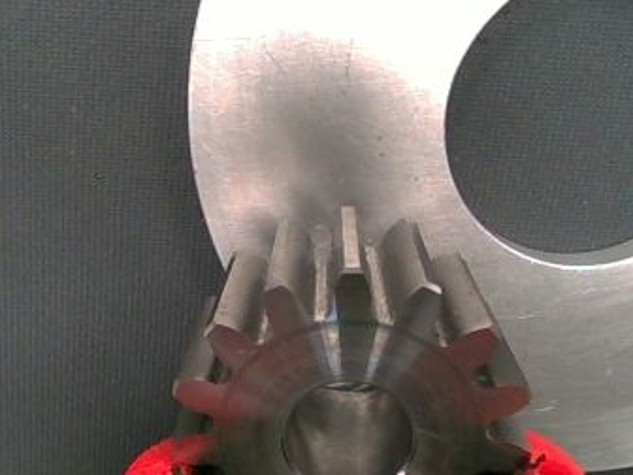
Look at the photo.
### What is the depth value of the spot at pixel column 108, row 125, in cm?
Depth: 13.1 cm.

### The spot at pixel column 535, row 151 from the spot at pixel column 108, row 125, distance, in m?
~0.077 m

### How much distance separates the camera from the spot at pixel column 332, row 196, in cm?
12.8 cm.

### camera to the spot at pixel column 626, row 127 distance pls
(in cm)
About 13.1 cm from the camera.

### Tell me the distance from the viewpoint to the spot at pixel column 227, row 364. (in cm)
It's roughly 8.0 cm from the lens.

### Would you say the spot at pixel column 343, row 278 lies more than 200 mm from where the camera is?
No.

